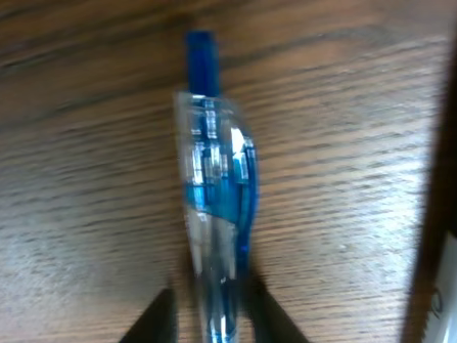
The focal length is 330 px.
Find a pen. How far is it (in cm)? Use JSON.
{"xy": [215, 141], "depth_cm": 6.6}
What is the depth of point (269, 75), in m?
0.068
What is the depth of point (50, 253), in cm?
9.4
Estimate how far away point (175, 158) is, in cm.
7.7
